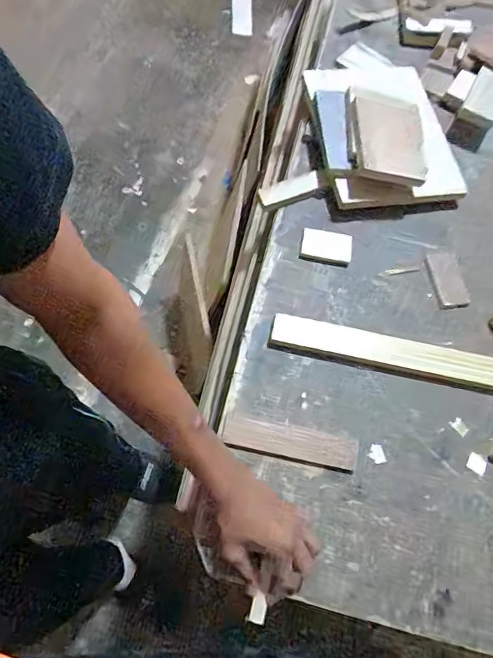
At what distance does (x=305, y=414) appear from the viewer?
0.616 meters

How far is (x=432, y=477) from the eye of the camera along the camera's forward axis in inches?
23.58

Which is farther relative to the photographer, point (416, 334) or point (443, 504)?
point (416, 334)

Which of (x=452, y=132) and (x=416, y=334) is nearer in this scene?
(x=416, y=334)

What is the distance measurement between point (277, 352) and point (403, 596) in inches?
13.01

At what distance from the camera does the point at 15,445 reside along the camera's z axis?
15.91 inches

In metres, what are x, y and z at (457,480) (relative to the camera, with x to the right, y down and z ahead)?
(0.275, 0.197, 0.599)

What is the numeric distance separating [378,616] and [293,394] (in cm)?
27.4

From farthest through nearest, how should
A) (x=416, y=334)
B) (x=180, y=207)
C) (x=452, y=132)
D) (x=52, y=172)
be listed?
(x=180, y=207) → (x=452, y=132) → (x=416, y=334) → (x=52, y=172)

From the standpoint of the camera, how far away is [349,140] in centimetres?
70.8

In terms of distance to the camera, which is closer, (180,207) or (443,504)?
(443,504)

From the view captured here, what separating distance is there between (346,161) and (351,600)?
1.978ft

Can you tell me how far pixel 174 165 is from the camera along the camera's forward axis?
1756mm

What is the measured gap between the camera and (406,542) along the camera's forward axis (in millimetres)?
571

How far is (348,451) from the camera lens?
59.9 cm

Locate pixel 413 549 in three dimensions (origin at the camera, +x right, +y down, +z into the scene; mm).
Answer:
(205, 271, 569)

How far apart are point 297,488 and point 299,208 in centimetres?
42.9

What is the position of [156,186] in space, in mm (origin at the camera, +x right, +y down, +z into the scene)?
(-354, -564, 1756)

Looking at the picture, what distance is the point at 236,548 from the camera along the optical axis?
0.505 meters

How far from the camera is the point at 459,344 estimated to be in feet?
2.214

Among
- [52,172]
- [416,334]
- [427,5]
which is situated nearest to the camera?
[52,172]

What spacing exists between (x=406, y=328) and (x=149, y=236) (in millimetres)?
1241

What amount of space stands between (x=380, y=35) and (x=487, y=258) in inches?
20.06
